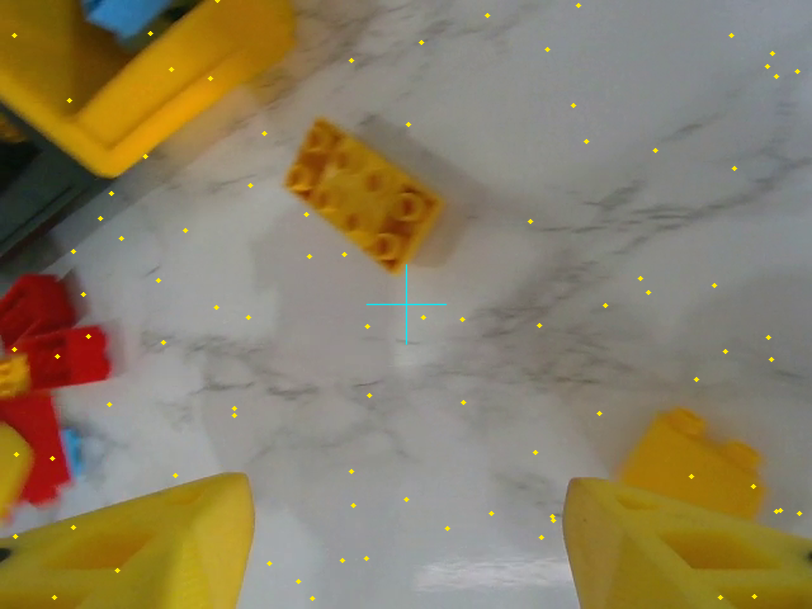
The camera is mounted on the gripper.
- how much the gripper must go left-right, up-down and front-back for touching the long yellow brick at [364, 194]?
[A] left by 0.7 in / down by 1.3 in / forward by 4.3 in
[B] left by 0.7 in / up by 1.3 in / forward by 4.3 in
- [B]
